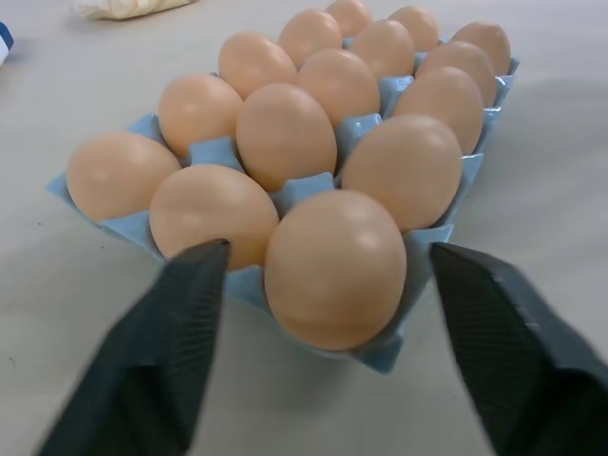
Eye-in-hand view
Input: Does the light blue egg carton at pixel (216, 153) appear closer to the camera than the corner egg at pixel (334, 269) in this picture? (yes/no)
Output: no
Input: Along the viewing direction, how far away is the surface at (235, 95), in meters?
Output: 0.177 meters
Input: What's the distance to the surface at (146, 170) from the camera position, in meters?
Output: 0.147 meters
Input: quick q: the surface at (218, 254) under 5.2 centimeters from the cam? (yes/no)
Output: no
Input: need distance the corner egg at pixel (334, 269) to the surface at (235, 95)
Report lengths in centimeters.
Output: 11.9 centimeters
